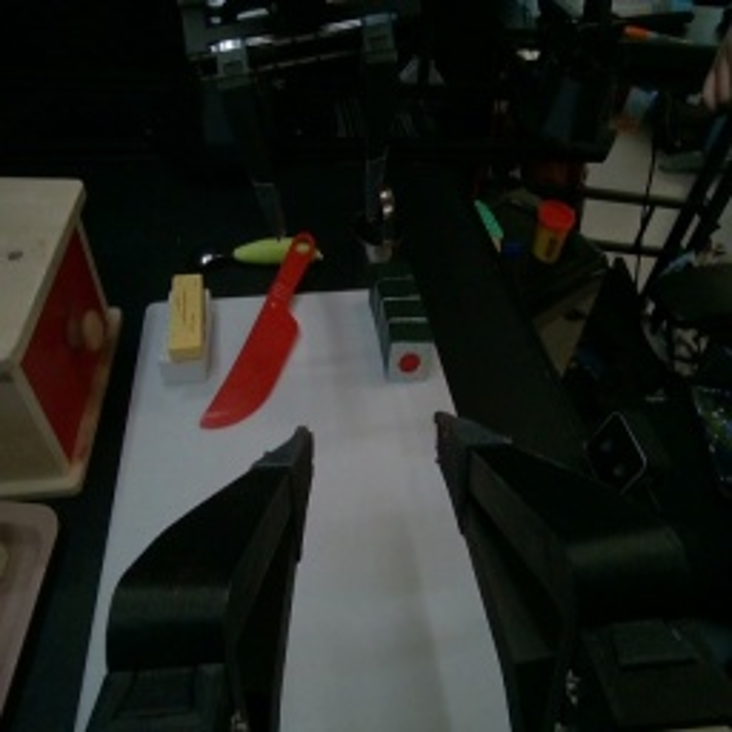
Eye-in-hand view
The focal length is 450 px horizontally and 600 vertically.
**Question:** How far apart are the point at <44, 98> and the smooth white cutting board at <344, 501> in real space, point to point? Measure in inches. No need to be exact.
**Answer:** ~26 in

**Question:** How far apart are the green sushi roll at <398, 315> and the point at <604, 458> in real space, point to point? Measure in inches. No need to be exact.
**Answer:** ~8 in

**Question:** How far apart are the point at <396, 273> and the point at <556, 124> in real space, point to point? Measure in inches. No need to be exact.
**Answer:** ~18 in

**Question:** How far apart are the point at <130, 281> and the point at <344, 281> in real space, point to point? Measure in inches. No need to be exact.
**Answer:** ~9 in

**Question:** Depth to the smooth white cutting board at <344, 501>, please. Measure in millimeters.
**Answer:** Close to 347 mm.

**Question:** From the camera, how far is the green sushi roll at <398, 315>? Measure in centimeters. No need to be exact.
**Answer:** The depth is 40 cm.

